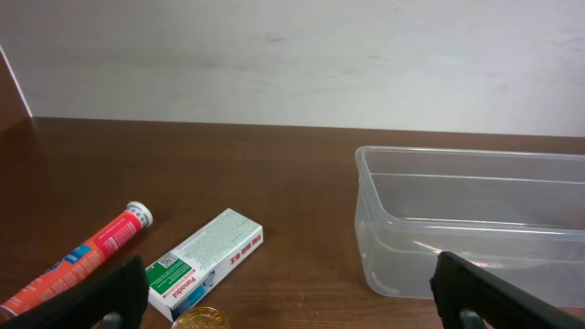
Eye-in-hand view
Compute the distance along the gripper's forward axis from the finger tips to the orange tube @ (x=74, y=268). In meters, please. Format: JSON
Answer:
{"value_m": 0.130}
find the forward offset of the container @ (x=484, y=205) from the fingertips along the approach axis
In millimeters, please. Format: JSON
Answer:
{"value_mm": 236}
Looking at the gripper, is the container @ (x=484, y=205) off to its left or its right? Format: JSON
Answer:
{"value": "right"}
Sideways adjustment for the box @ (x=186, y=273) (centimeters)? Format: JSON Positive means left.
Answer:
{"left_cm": 9.6}
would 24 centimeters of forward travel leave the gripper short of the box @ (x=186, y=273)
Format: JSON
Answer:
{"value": false}
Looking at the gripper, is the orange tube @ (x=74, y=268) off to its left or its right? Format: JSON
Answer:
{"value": "left"}
